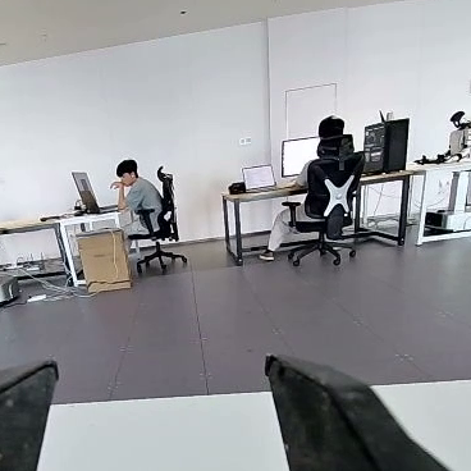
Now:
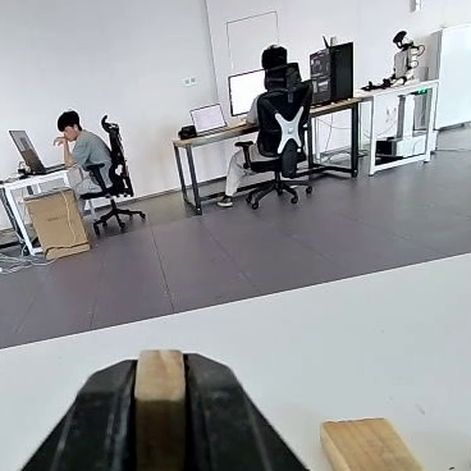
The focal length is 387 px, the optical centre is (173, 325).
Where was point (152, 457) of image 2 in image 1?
out of view
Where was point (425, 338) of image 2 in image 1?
hidden
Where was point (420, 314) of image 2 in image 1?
[449, 438]
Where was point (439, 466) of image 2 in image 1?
out of view
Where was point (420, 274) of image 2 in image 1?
[453, 391]
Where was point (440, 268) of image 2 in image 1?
out of view
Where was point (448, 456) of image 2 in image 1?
out of view
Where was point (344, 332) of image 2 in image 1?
hidden
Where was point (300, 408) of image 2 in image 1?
out of view
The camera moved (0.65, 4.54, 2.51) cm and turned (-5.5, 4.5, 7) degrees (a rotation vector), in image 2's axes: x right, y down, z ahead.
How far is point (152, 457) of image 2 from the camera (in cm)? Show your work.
In image 1: out of view, so can't triangulate
Estimated depth ≈ 8.0 cm
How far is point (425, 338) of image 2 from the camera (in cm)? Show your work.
In image 1: hidden, so can't triangulate
Estimated depth ≈ 31.0 cm
